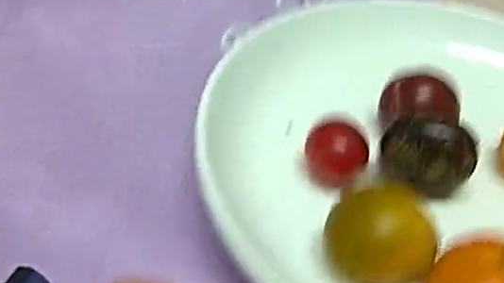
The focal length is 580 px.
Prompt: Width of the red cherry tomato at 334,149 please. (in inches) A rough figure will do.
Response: 1 in.

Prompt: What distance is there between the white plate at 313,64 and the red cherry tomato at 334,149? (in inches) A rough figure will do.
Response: 3 in.

